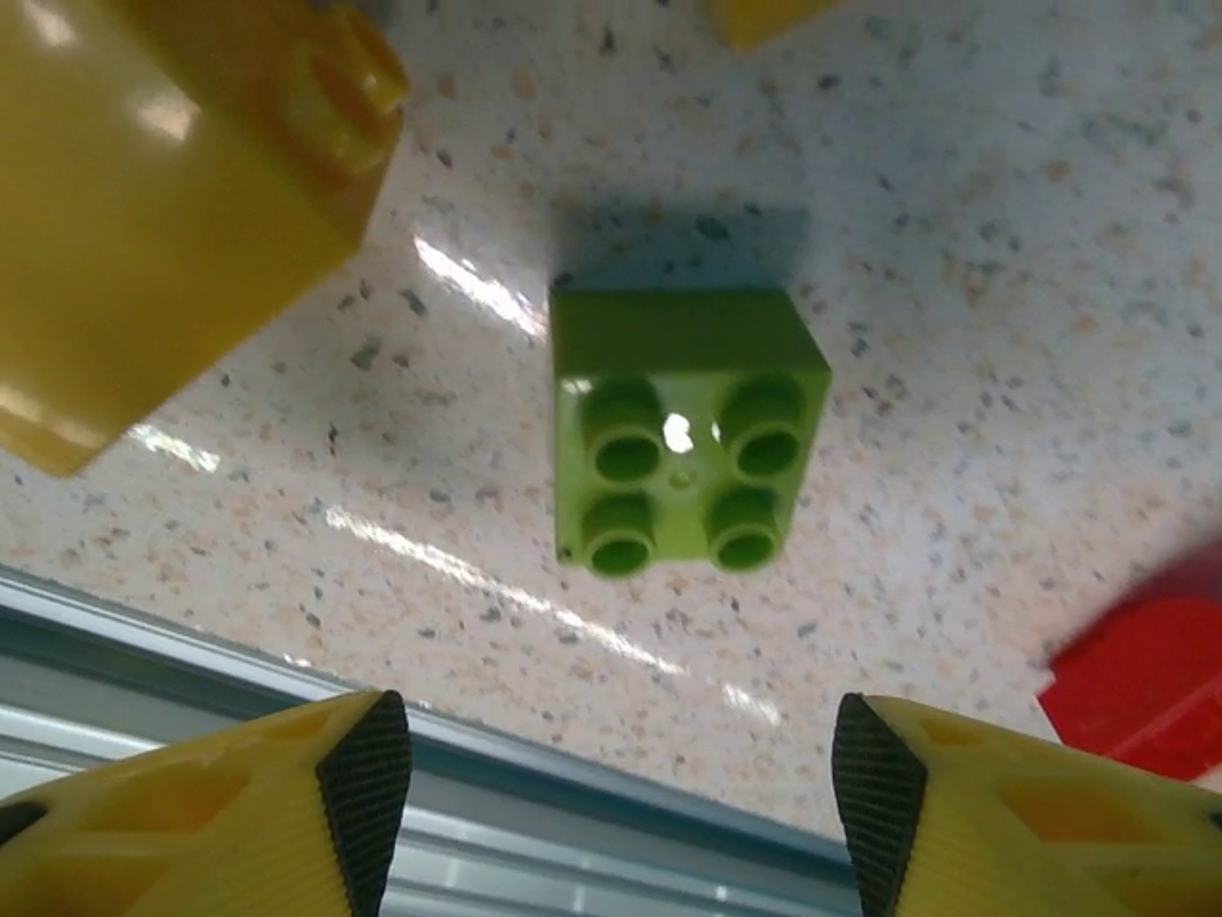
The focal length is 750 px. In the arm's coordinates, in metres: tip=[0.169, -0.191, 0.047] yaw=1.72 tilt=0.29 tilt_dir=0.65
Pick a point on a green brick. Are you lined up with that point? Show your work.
Green brick: at (690, 392)
Spot straight below the gripper: (589, 514)
Error right in the picture ≈ 0.010 m
Error up in the picture ≈ 0.038 m
Picture right, in the arm's axes = (cos(yaw), sin(yaw)) = (cos(1.72), sin(1.72)) = (-0.149, 0.989)
Picture up, in the arm's axes = (-sin(yaw), cos(yaw)) = (-0.989, -0.149)
Move = error right × picture right + error up × picture up = 0.010 × (-0.149, 0.989) + 0.038 × (-0.989, -0.149) = (-0.039, 0.004) m
New position = tip + move = (0.169, -0.191) + (-0.039, 0.004) = (0.130, -0.187) m
Distance to move = √((-0.039)² + 0.004²) = 0.039 m
Lined up (within 0.02 m)? 0.039 ≥ 0.02, so no
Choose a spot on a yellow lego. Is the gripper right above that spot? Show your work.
Yellow lego: at (197, 151)
Spot straight below the gripper: (589, 514)
Error right in the picture ≈ -0.028 m
Error up in the picture ≈ 0.070 m
Picture right, in the arm's axes = (cos(yaw), sin(yaw)) = (cos(1.72), sin(1.72)) = (-0.149, 0.989)
Picture up, in the arm's axes = (-sin(yaw), cos(yaw)) = (-0.989, -0.149)
Move = error right × picture right + error up × picture up = -0.028 × (-0.149, 0.989) + 0.070 × (-0.989, -0.149) = (-0.065, -0.038) m
New position = tip + move = (0.169, -0.191) + (-0.065, -0.038) = (0.104, -0.229) m
Distance to move = √((-0.065)² + (-0.038)²) = 0.075 m
Lined up (within 0.02 m)? 0.075 ≥ 0.02, so no
